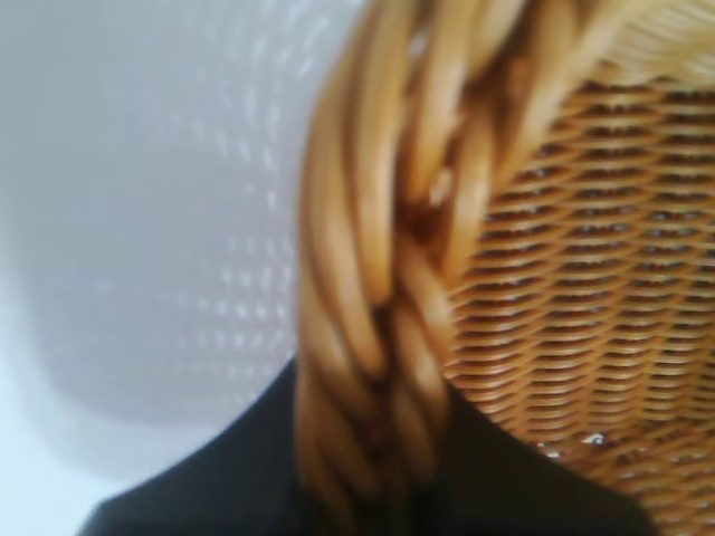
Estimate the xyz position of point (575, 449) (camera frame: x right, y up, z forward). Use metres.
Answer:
(0.064, -0.060, 0.177)

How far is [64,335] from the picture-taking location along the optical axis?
14.0cm

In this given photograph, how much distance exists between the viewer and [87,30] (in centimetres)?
11.2

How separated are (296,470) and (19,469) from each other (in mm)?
126

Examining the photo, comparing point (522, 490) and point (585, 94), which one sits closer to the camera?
point (522, 490)

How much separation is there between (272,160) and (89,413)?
0.274ft

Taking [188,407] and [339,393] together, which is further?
[188,407]

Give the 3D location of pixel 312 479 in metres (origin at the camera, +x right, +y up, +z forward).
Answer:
(-0.006, -0.027, 0.070)

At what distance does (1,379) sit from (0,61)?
0.250 feet

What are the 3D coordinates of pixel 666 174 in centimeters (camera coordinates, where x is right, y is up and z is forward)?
(7.1, 1.8, 13.7)

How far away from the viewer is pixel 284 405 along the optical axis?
0.09 m

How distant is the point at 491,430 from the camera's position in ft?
0.26

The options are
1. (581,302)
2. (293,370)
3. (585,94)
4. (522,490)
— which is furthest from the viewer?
(581,302)

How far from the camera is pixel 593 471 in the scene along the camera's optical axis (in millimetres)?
176

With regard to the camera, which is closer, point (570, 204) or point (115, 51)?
point (115, 51)

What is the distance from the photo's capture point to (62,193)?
0.409 feet

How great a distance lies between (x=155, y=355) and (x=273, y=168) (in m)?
0.06

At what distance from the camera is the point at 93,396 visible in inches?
5.91

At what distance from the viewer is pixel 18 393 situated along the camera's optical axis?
14.5cm

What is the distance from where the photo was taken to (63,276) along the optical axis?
133mm

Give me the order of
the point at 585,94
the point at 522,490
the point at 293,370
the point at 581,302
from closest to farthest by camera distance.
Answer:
1. the point at 522,490
2. the point at 293,370
3. the point at 585,94
4. the point at 581,302

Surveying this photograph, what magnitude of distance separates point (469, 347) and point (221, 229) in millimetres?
69

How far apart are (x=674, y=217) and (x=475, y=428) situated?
93 millimetres
